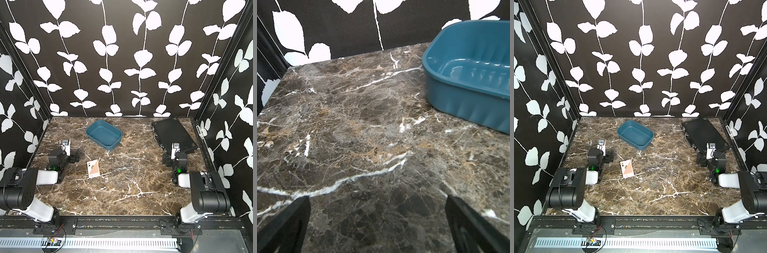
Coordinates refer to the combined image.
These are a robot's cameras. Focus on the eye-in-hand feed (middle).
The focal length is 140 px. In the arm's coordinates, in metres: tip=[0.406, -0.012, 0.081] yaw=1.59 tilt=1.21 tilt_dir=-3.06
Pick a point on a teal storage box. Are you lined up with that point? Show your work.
Teal storage box: pixel (507, 116)
Going straight down, the gripper lands at: (388, 221)
Gap right in the image ~ 0.141 m
Gap up in the image ~ 0.082 m
Image right, in the arm's axes = (cos(yaw), sin(yaw)) = (cos(1.59), sin(1.59)) = (-0.019, 1.000)
Image up, in the arm's axes = (-sin(yaw), cos(yaw)) = (-1.000, -0.019)
Move = gap right * image right + gap up * image up = 0.141 * (-0.019, 1.000) + 0.082 * (-1.000, -0.019) = (-0.085, 0.139) m
New position = tip + move = (0.406, -0.012) + (-0.085, 0.139) = (0.321, 0.127) m
Distance to move = sqrt((-0.085)**2 + 0.139**2) = 0.163 m
Lined up (within 0.02 m)? 0.163 >= 0.02, so no
